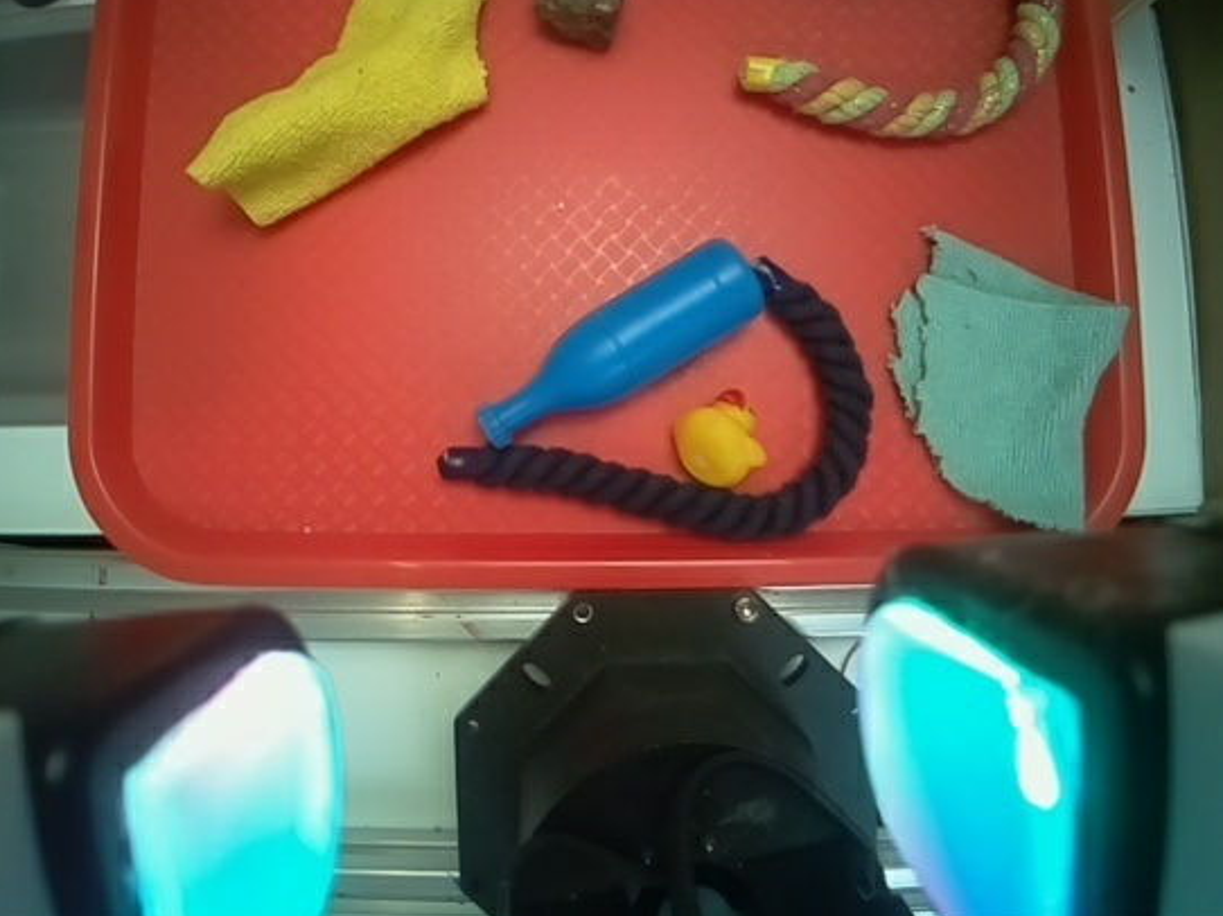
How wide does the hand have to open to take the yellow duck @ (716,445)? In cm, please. Probably around 3.2 cm.
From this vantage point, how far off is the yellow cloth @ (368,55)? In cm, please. I'd estimate 26.7 cm.
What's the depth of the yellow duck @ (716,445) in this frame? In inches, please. The depth is 10.5 in.
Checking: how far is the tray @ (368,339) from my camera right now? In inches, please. Looks like 11.4 in.
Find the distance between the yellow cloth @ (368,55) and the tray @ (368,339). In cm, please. approx 10.5 cm
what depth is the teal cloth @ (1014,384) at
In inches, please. About 11.3 in.
